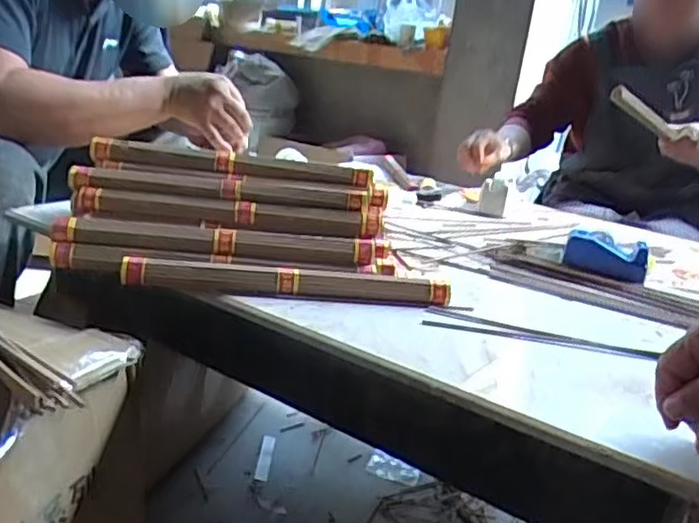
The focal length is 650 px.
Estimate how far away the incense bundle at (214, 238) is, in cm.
66.4
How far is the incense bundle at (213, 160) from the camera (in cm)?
75.4
